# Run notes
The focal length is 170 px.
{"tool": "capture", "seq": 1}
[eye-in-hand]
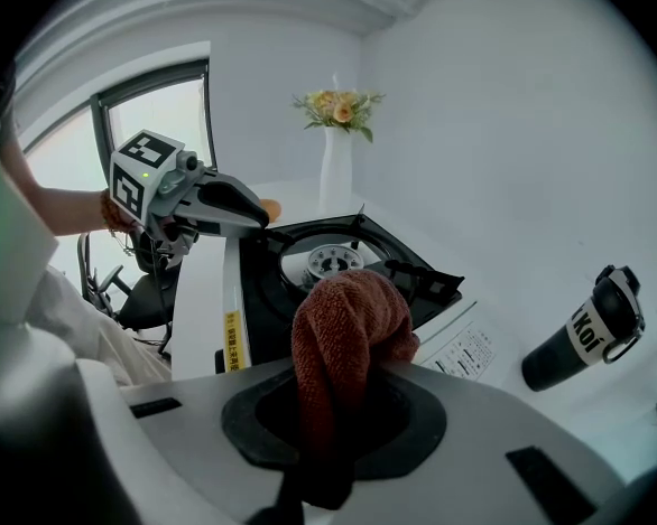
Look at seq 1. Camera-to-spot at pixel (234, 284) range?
Its depth is about 16.5 cm.
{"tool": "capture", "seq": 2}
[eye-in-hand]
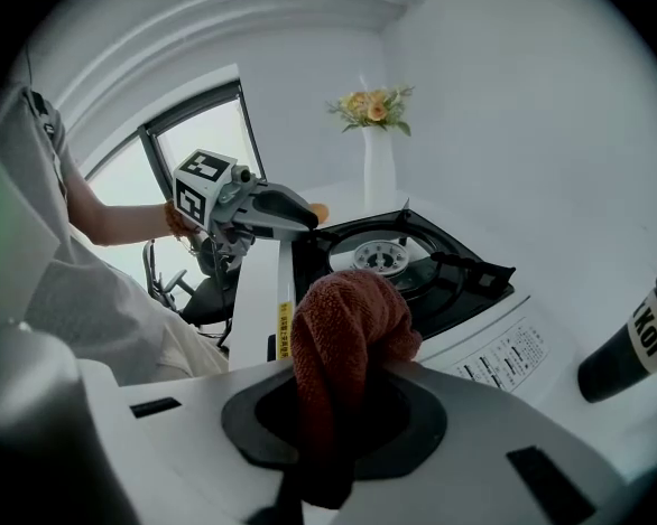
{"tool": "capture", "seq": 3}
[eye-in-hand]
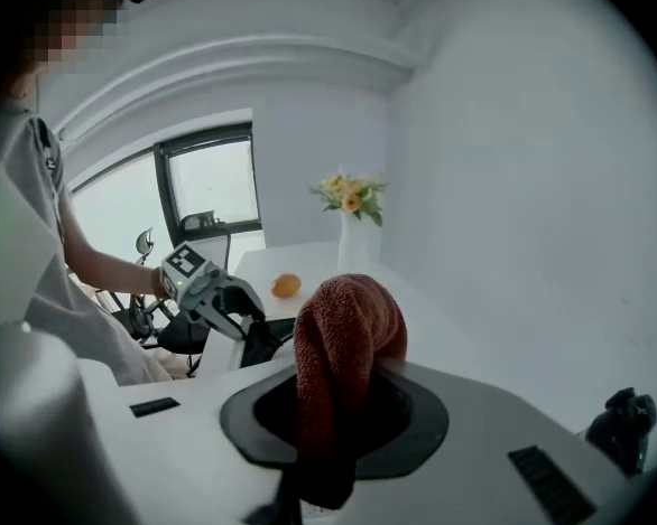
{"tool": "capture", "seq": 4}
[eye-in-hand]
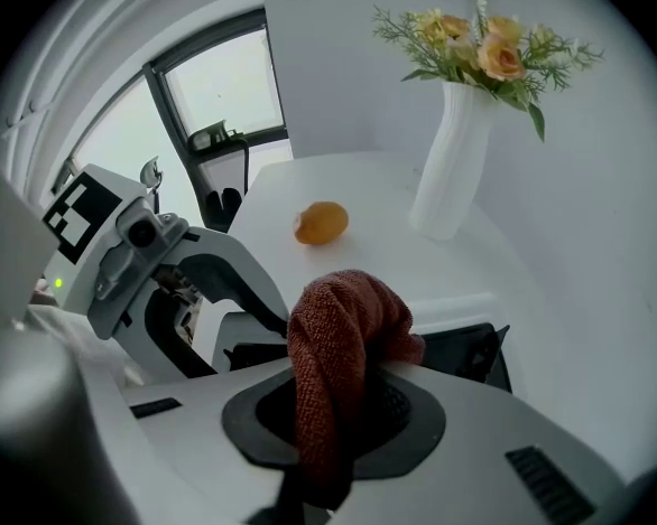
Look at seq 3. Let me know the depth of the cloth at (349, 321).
Around 7.3 cm.
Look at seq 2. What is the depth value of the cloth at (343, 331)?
Its depth is about 6.9 cm.
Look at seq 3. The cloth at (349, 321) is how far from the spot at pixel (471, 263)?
My estimate is 89.3 cm.
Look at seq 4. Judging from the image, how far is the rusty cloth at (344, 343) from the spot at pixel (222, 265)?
Around 9.6 cm.
